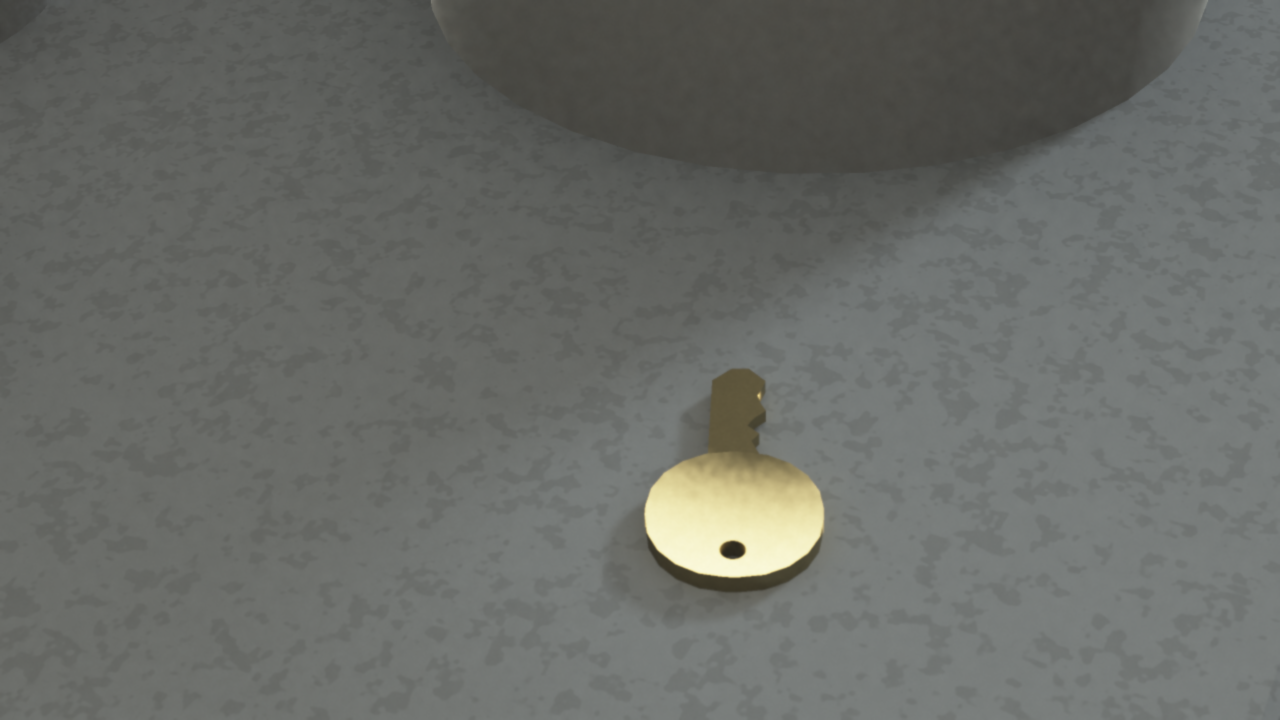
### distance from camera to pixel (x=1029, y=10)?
34.5 centimetres.

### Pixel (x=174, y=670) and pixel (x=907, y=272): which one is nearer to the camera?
Pixel (x=174, y=670).

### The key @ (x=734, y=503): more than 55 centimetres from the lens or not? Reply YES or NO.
NO.

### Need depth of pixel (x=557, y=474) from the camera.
30.2 centimetres.

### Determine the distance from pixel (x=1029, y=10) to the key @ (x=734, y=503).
11.3 centimetres.

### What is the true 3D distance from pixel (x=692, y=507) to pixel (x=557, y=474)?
2.4 centimetres.

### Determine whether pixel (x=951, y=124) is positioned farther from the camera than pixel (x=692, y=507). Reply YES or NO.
YES.

